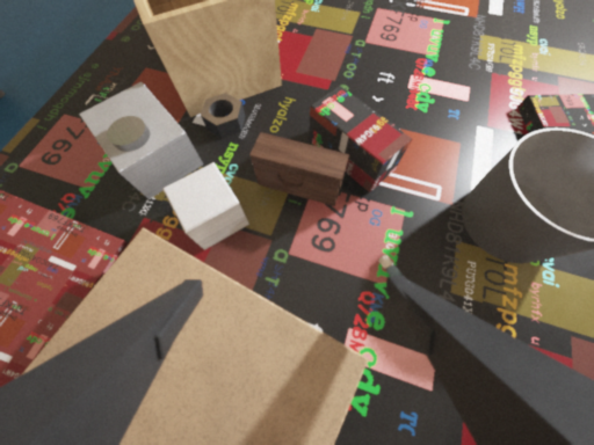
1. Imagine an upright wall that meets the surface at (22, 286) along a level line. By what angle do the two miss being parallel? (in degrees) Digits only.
80
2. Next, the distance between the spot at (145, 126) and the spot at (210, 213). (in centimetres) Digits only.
8.2
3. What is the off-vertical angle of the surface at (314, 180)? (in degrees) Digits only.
0
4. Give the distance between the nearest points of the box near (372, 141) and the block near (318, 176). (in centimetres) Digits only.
1.1
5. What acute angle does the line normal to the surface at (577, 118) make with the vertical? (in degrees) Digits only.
0
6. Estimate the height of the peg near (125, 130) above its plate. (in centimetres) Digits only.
0.7
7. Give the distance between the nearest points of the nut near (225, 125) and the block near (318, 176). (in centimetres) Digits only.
4.3
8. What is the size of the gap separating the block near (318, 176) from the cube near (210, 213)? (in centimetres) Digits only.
2.3
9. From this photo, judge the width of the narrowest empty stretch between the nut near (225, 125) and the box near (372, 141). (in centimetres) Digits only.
6.1
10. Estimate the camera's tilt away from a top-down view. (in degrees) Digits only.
23
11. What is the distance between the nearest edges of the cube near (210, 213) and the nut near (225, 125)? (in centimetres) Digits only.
5.2
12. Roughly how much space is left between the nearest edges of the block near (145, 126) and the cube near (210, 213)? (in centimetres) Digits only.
2.9
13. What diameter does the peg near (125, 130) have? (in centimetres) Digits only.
2.6
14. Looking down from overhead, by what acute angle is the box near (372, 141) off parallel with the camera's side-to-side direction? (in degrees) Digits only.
48
